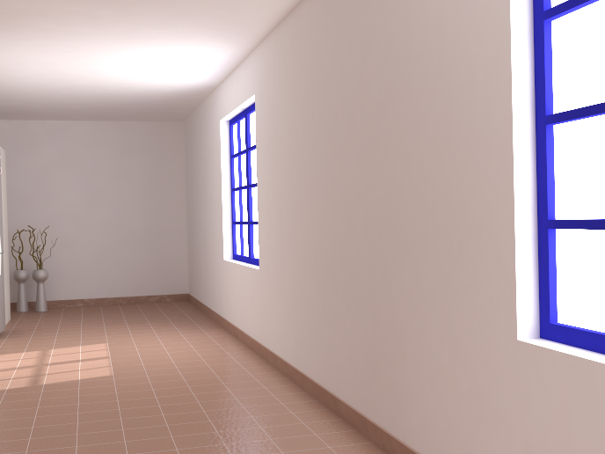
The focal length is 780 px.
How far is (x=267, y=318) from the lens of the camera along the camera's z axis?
615 centimetres

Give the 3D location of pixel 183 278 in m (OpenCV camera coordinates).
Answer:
(-1.66, 0.72, 10.92)

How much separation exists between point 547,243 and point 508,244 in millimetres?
128

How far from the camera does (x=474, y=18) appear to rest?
2.78 m

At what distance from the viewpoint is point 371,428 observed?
3893 millimetres

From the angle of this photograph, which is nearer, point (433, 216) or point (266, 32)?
point (433, 216)

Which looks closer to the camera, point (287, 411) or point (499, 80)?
point (499, 80)

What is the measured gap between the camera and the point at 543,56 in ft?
8.27

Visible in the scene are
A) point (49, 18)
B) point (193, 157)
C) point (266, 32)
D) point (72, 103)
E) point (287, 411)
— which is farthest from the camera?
point (193, 157)

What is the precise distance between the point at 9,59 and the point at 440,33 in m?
4.61

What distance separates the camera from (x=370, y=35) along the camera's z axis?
12.4 ft

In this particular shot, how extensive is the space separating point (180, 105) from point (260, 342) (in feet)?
12.9

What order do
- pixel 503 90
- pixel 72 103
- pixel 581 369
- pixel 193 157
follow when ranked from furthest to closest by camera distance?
pixel 193 157
pixel 72 103
pixel 503 90
pixel 581 369

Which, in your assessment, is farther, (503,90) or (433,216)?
(433,216)

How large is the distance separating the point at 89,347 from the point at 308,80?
3598 mm

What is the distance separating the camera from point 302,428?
13.7 ft

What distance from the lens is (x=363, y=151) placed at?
12.9 feet

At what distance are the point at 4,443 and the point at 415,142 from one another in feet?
8.59

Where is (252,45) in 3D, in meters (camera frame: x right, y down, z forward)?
(-0.39, -1.44, 6.18)

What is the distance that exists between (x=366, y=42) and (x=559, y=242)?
1.67 meters

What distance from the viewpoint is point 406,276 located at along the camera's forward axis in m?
3.44

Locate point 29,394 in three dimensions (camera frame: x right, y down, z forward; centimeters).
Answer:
(-181, 111, 520)

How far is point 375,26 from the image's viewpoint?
3.71 metres
